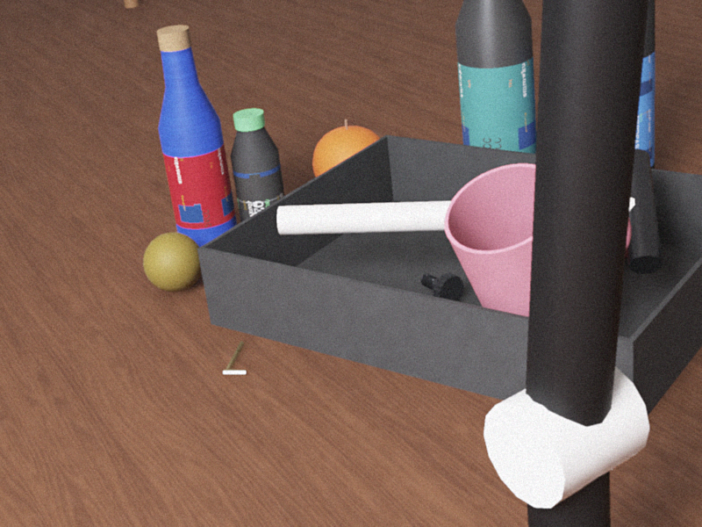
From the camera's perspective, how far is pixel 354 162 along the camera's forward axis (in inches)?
46.89

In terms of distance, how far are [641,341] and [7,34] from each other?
1689mm

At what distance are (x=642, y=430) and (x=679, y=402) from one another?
0.301m

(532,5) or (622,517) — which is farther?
(532,5)

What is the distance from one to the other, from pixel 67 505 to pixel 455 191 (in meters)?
0.547

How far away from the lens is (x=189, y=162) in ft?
3.688

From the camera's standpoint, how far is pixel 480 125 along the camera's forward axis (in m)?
1.187

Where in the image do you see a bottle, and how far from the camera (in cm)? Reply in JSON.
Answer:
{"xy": [254, 164], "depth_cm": 115.9}

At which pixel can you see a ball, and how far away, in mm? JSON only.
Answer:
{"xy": [172, 262], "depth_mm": 1090}

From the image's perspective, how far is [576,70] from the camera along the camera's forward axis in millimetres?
471

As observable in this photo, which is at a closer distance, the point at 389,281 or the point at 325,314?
the point at 325,314

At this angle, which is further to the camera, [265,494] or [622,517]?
[265,494]

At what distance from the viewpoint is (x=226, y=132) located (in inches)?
60.68

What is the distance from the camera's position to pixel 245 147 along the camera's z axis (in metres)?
1.158

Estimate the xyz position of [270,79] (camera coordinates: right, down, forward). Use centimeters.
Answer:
(-11.9, -27.2, 174.0)

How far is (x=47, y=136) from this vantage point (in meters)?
1.607

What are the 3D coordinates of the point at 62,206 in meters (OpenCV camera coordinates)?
(-0.333, -0.065, 1.361)

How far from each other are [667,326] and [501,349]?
121 mm

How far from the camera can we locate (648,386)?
0.843 m
